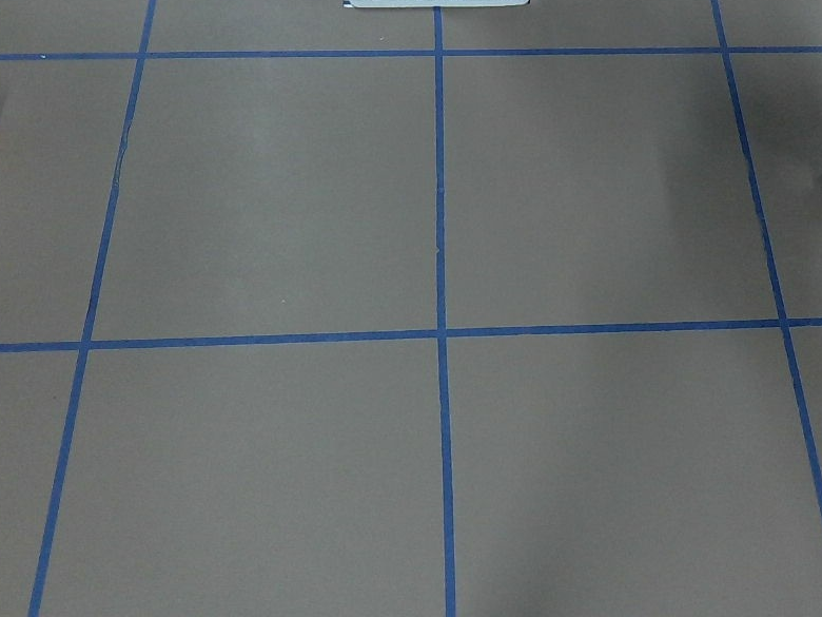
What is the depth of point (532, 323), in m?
0.845
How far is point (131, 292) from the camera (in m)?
0.840
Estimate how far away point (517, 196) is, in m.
0.913
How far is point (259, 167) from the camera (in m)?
0.916
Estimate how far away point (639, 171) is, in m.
0.939
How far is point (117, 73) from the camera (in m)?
0.962
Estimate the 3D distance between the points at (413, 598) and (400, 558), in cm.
3.9
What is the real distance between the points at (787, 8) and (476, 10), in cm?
45.4
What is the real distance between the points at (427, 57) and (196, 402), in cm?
52.6
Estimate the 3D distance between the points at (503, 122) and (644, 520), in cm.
51.2
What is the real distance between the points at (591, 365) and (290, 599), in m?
0.394
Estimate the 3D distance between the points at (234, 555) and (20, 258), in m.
0.430
